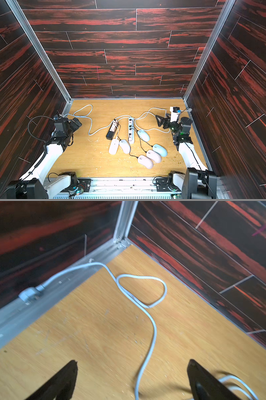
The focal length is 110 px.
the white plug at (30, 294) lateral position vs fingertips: left by 23.1 cm
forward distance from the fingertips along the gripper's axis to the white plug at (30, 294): 17.6 cm
